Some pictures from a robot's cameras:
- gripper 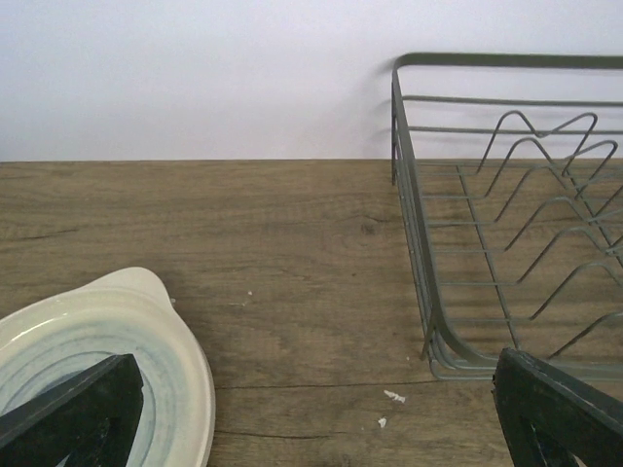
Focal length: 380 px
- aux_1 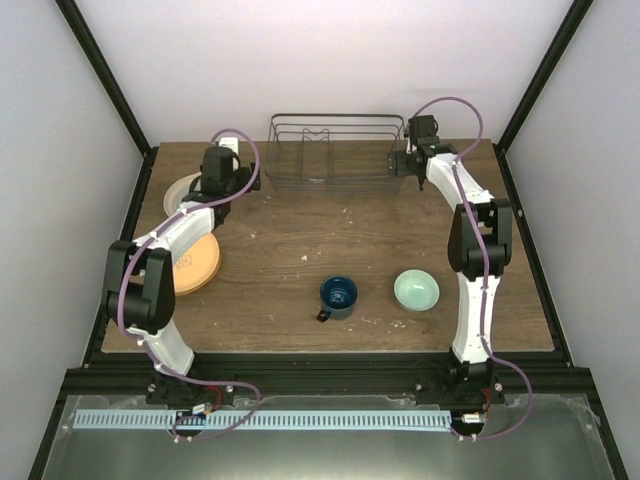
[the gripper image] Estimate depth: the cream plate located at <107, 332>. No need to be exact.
about 274mm

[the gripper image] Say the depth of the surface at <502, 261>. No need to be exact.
about 327mm

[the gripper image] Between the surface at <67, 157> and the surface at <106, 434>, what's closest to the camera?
the surface at <106, 434>

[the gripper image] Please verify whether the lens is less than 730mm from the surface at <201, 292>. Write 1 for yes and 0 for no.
1

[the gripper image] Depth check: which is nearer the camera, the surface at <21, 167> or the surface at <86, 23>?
the surface at <86, 23>

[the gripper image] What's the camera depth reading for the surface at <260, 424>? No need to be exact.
about 251mm

